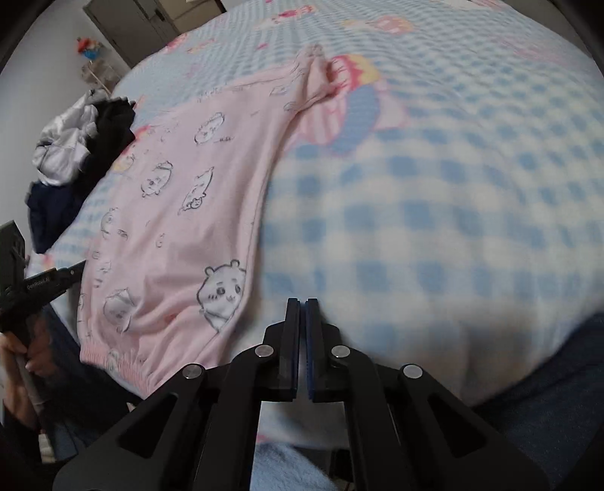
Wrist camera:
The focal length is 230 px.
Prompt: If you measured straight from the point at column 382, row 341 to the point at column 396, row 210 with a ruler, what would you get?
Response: roughly 71 mm

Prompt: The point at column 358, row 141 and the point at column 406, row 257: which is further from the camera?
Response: the point at column 358, row 141

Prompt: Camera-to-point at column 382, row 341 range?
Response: roughly 101 mm

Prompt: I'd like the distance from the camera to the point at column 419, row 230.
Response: roughly 113 mm

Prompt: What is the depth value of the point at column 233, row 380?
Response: roughly 63 mm

